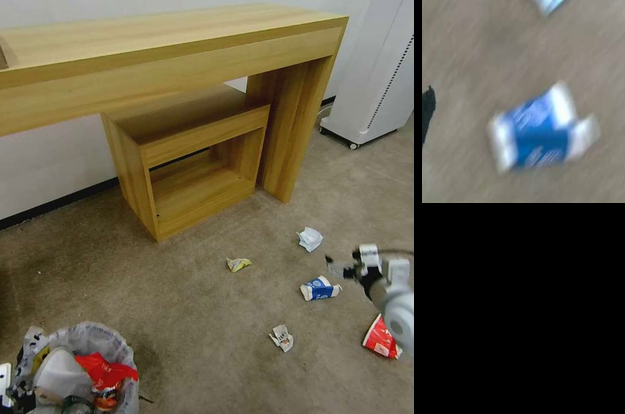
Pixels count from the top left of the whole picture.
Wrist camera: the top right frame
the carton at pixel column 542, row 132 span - 129 millimetres
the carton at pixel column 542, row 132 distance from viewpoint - 319 millimetres
